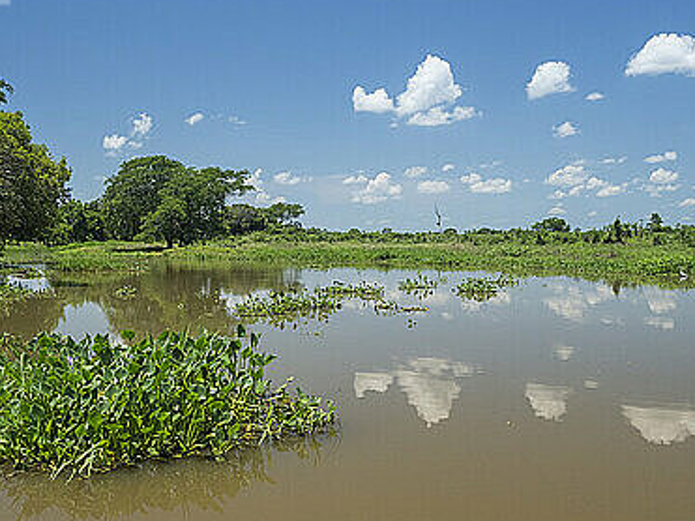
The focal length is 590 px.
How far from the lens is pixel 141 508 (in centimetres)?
489

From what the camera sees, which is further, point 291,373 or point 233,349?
point 291,373

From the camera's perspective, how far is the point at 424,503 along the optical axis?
5.30 metres

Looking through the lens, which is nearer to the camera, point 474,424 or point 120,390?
point 120,390

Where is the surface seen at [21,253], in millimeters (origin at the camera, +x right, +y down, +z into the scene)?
(-29654, -577, 50903)

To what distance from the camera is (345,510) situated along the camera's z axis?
5.10m

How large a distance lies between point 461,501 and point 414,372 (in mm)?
4761

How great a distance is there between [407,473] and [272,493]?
1422 mm

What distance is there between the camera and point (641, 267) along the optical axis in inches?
1421

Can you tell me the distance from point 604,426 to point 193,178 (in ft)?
189

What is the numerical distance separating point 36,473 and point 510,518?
442cm

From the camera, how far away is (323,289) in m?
23.5

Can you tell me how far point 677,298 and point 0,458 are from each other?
2285cm

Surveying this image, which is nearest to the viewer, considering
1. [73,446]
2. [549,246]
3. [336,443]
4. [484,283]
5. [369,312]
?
[73,446]

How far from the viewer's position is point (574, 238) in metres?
60.2

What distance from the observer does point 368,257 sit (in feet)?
157

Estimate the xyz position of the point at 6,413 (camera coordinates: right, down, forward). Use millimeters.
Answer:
(-3388, 1520, 5475)

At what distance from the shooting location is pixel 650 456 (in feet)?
21.9

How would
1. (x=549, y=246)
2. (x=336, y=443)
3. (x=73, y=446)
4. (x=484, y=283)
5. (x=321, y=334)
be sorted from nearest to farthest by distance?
(x=73, y=446)
(x=336, y=443)
(x=321, y=334)
(x=484, y=283)
(x=549, y=246)

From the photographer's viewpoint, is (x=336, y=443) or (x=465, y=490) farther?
(x=336, y=443)

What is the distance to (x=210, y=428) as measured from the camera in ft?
20.2

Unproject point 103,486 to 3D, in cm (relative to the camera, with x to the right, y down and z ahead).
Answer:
(-226, 210, 517)

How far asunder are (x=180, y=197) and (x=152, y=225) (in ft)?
14.7
